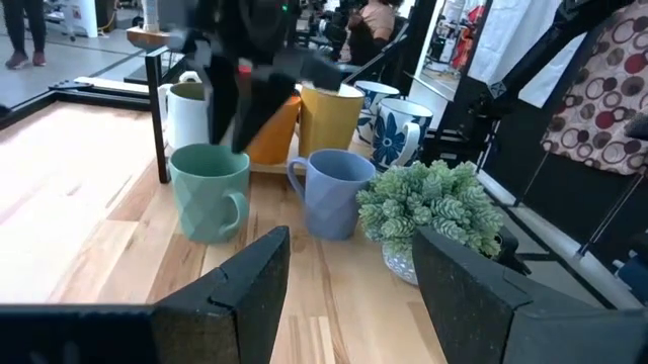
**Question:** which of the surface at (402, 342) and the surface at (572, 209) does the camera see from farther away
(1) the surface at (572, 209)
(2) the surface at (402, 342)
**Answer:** (1)

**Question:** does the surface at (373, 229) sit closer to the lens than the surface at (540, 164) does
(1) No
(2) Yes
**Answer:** (2)

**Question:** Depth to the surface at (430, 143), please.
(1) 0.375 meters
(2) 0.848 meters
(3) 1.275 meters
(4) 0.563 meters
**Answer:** (2)

